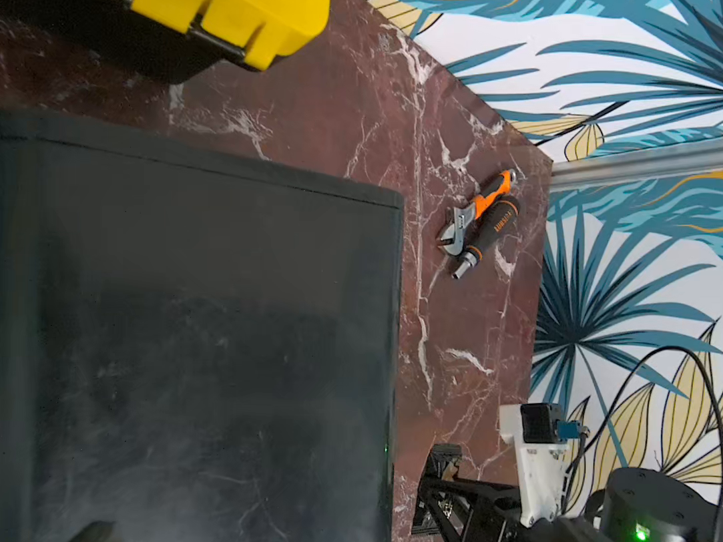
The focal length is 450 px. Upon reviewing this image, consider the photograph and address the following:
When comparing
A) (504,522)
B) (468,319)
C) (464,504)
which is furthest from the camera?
(468,319)

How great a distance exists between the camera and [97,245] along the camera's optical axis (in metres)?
0.133

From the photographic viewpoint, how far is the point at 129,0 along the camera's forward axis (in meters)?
0.185

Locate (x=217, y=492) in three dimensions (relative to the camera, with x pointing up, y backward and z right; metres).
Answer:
(-0.078, -0.162, -0.054)

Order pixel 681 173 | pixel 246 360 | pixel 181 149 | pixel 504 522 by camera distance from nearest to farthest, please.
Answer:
pixel 181 149, pixel 246 360, pixel 504 522, pixel 681 173

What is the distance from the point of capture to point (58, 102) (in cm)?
27.7

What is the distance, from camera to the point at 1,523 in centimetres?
12.1

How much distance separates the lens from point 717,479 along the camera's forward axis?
62.2cm

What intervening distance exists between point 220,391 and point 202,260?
1.81 inches

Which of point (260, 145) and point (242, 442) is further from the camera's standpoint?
point (260, 145)

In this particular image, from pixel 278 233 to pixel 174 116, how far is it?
0.209 m

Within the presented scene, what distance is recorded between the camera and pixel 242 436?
0.555 ft

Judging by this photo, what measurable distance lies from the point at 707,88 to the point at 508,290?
1.085ft

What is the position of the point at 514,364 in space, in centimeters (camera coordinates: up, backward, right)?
(-14.1, -72.6, 24.0)

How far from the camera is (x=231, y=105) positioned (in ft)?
1.198

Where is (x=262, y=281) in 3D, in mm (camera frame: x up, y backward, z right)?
(-4, -174, -40)

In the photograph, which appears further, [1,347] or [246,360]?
[246,360]

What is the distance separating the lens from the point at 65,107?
28.0 centimetres

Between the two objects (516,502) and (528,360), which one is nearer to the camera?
(516,502)

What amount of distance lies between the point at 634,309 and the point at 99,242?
786 mm

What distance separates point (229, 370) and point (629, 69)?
0.585 metres

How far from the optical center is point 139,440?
0.143 metres

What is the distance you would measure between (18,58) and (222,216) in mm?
214
